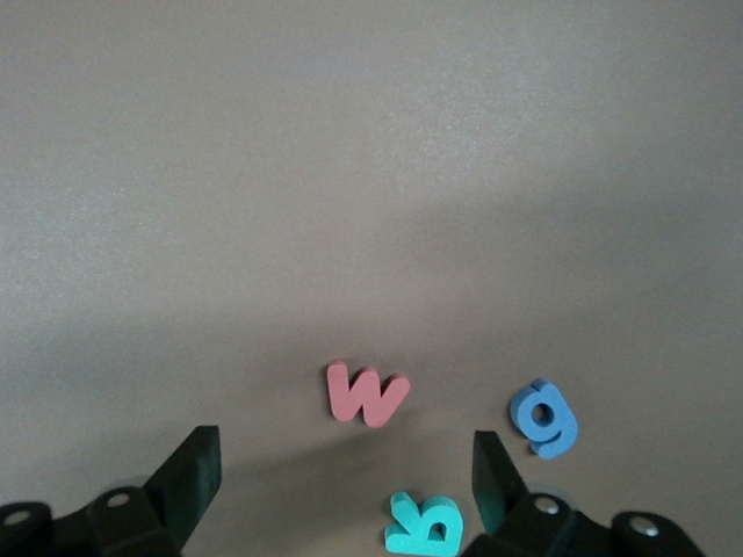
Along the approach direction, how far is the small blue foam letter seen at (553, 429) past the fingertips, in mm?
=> Roughly 39 mm ahead of the tips.
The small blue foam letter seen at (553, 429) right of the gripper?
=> yes
